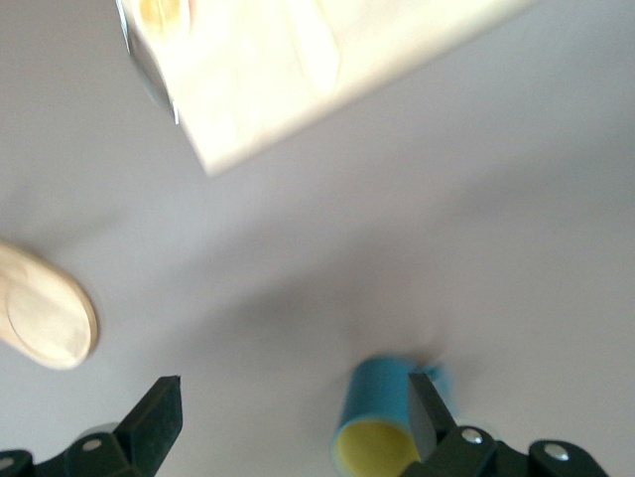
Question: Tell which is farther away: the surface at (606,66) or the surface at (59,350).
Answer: the surface at (59,350)

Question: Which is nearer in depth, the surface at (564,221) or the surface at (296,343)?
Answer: Looks like the surface at (564,221).

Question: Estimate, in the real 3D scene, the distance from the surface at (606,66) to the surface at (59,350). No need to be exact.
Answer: Roughly 62 cm in a straight line.

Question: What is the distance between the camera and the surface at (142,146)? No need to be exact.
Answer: I'd say 38 cm.

